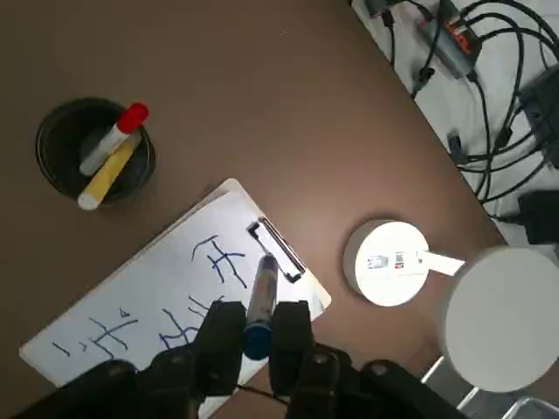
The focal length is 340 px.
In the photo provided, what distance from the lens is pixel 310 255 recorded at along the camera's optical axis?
45.6 cm

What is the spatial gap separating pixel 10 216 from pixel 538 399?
0.60m

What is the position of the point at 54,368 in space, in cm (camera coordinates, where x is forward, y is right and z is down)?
(38.0, -25.8, 17.7)

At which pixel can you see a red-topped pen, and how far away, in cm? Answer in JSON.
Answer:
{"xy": [116, 134], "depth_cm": 29.0}

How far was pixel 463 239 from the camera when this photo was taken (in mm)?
526

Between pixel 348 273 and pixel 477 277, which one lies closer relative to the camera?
pixel 477 277

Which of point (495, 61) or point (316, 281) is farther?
point (495, 61)

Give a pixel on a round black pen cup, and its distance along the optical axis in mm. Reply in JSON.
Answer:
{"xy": [61, 148], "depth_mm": 318}

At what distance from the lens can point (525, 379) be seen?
27.0cm

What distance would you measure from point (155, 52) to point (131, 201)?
170 mm

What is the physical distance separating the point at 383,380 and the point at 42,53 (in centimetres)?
43.3

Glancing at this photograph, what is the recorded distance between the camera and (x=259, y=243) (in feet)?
1.41

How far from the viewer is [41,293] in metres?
0.37

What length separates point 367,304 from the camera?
488 millimetres

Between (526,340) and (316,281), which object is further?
(316,281)

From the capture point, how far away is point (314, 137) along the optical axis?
0.44 m

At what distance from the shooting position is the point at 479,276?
25.6 centimetres

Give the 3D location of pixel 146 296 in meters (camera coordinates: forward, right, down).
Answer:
(0.399, -0.161, 0.099)

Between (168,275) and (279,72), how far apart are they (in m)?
0.28
